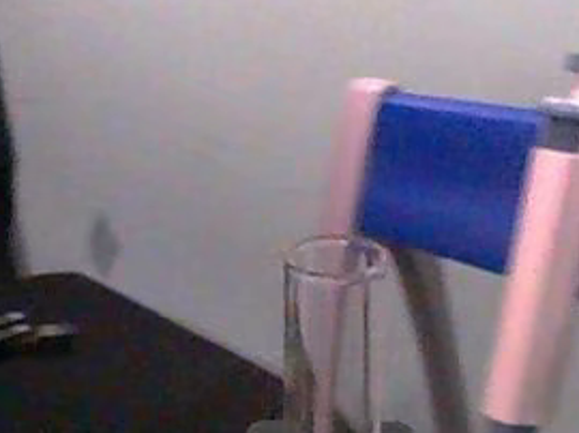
(1) Camera-to-point at (112, 326) range, in millimetres? Roughly is fine. Format: JSON
Solution: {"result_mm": 795}
(2) Straight-line distance, the point at (181, 7) to the point at (502, 393), in millimetres? Roughly is fine. Format: JSON
Solution: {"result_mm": 476}
(3) Checking: how far is the point at (402, 273) from the point at (372, 146), in millimetres? Roughly is fine. Format: JSON
Solution: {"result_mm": 84}
